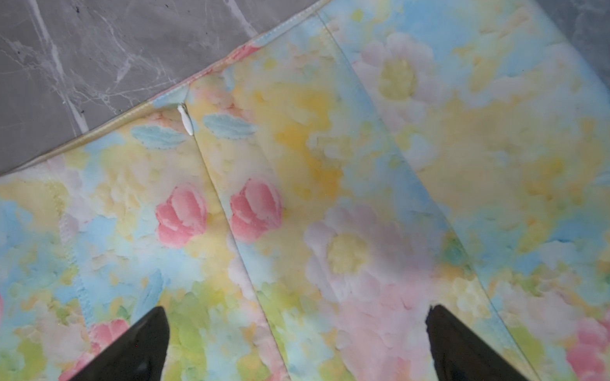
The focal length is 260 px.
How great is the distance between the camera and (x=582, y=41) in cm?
15.0

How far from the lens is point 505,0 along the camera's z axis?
0.151 m

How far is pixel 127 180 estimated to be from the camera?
16.2cm

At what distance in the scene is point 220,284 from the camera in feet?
0.528

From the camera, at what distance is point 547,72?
15.1 centimetres

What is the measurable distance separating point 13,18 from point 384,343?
0.307m

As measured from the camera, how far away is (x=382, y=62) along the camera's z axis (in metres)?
0.154

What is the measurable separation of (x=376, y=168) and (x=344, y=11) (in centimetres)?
9.2

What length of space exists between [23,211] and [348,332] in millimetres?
217

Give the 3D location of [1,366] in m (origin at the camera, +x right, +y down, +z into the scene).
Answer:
(-0.192, 0.104, 0.168)

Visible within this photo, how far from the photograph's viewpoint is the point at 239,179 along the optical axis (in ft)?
0.522

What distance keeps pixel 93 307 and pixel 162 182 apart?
85mm

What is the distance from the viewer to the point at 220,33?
0.158 meters

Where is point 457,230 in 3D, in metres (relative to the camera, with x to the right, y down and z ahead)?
(0.087, 0.021, 0.155)

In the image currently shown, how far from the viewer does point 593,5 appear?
0.489ft

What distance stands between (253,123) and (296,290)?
0.320 feet

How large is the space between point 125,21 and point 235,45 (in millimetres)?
75

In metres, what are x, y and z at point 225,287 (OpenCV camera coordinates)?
(-0.049, 0.054, 0.161)
